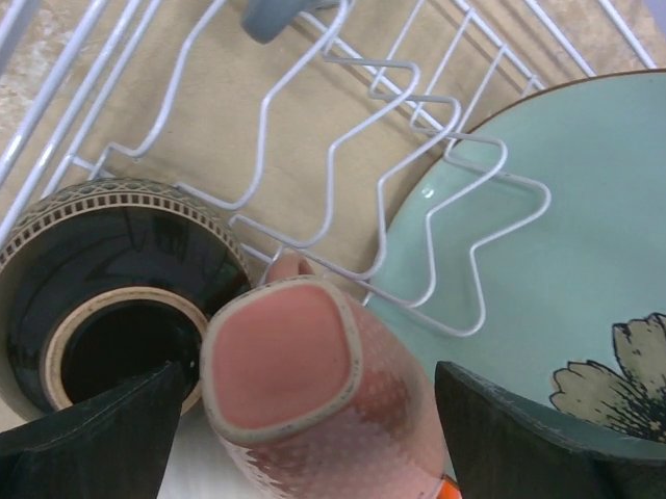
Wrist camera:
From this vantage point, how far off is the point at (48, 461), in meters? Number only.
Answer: 0.066
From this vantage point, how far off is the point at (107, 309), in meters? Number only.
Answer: 0.139
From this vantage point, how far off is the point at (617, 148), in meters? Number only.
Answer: 0.203
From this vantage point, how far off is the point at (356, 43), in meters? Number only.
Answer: 0.247
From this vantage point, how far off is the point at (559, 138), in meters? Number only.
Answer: 0.222
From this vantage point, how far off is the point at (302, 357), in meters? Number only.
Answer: 0.131
